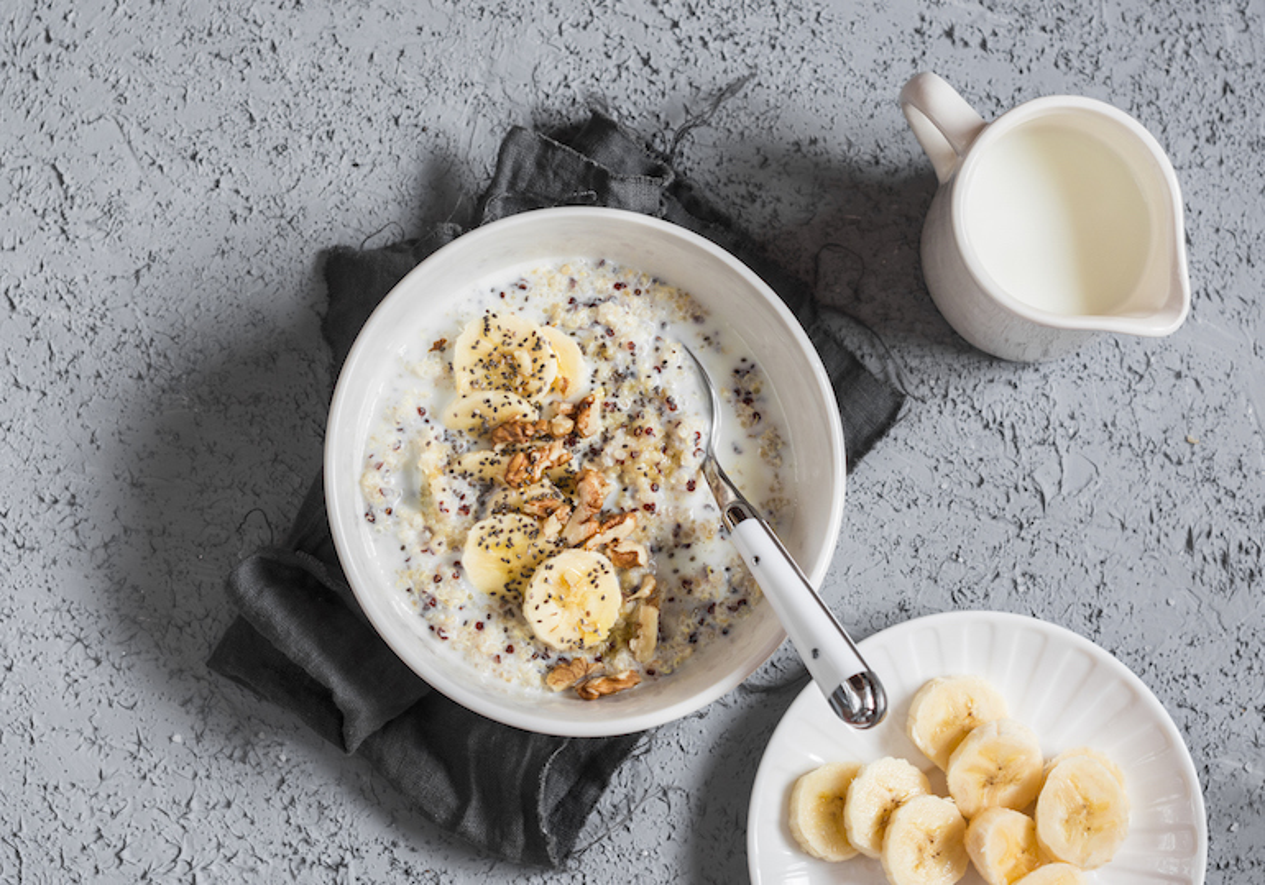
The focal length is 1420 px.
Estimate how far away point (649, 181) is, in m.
0.46
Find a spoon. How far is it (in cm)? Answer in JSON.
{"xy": [794, 595], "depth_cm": 39.8}
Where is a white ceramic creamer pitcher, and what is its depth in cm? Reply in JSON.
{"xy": [1048, 222], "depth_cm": 45.2}
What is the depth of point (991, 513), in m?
0.48
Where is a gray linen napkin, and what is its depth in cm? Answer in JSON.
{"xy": [327, 619], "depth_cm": 45.7}
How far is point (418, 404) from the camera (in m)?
0.44
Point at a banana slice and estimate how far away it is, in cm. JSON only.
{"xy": [1081, 813], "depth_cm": 45.2}
